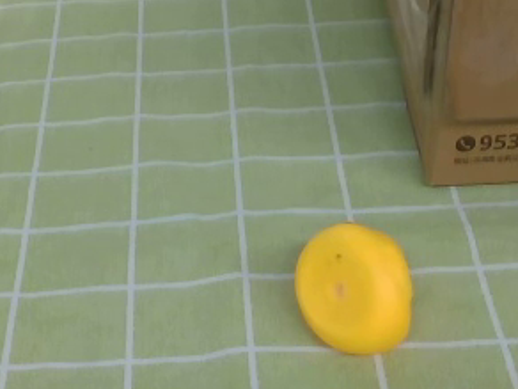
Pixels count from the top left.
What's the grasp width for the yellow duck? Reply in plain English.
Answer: My estimate is 0.042 metres.
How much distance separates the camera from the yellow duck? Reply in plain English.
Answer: 0.368 metres, roughly.
